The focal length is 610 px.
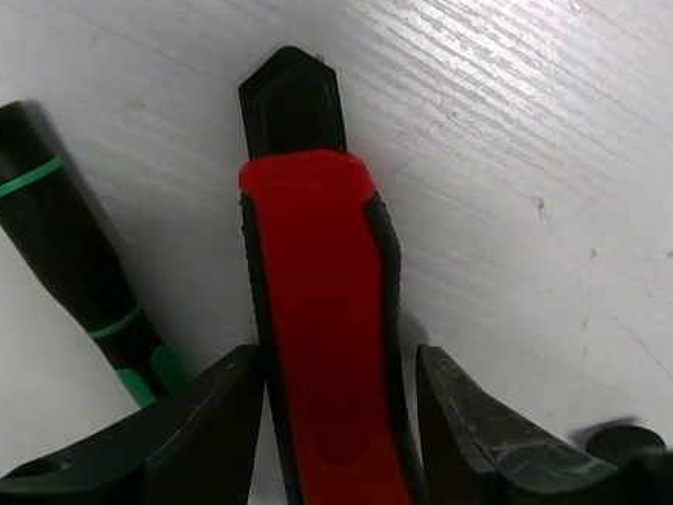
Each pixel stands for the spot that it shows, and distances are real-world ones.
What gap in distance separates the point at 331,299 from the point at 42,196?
61mm

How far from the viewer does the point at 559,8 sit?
12.4cm

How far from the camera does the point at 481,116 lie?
0.131 meters

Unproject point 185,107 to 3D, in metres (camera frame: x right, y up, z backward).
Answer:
(-0.031, 0.030, -0.129)

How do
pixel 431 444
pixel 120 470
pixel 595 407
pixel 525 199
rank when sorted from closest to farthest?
1. pixel 120 470
2. pixel 431 444
3. pixel 525 199
4. pixel 595 407

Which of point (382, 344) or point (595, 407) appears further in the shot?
point (595, 407)

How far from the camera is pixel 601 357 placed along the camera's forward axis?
154 mm

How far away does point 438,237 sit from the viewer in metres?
0.141

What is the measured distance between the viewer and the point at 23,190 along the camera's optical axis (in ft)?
0.393

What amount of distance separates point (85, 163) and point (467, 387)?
9.2cm

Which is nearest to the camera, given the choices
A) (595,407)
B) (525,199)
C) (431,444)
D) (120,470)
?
(120,470)

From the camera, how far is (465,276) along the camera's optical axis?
0.473ft

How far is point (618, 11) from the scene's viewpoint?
0.410ft

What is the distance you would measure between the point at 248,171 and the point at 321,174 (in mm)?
15

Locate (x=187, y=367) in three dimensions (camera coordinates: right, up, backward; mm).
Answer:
(-37, -29, -150)

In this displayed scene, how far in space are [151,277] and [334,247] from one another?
0.150 feet

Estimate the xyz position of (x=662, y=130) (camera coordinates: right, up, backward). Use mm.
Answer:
(73, 27, -134)

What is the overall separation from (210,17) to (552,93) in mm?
73

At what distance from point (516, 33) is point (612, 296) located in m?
0.068

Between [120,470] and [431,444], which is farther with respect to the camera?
[431,444]

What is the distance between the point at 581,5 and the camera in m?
0.124

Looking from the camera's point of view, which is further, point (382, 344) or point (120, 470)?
point (382, 344)

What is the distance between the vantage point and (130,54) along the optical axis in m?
0.125
